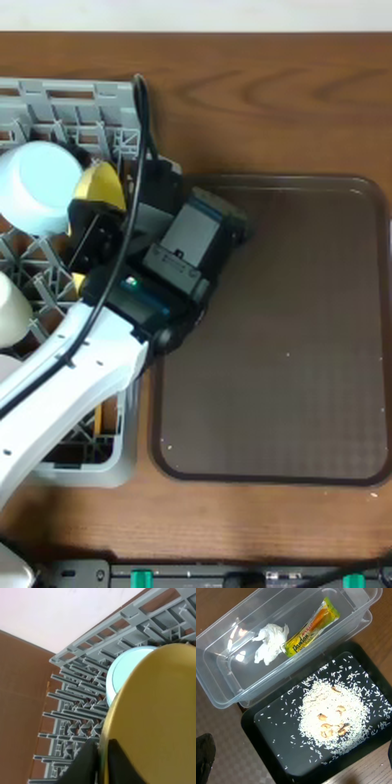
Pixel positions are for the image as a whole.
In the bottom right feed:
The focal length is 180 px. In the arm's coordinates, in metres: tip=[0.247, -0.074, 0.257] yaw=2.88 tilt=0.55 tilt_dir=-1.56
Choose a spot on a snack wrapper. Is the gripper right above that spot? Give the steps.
Snack wrapper: at (309, 629)
Spot straight below the gripper: (321, 715)
Offset right in the picture ≈ -0.020 m
Offset up in the picture ≈ 0.168 m
Picture right, in the arm's axes = (cos(yaw), sin(yaw)) = (cos(2.88), sin(2.88)) = (-0.966, 0.259)
Picture up, in the arm's axes = (-sin(yaw), cos(yaw)) = (-0.259, -0.966)
Move = offset right × picture right + offset up × picture up = -0.020 × (-0.966, 0.259) + 0.168 × (-0.259, -0.966) = (-0.024, -0.167) m
Target = tip + move = (0.247, -0.074) + (-0.024, -0.167) = (0.223, -0.241) m
Length of the move = √((-0.024)² + (-0.167)²) = 0.169 m
Lined up (within 0.02 m)? 0.169 ≥ 0.02, so no
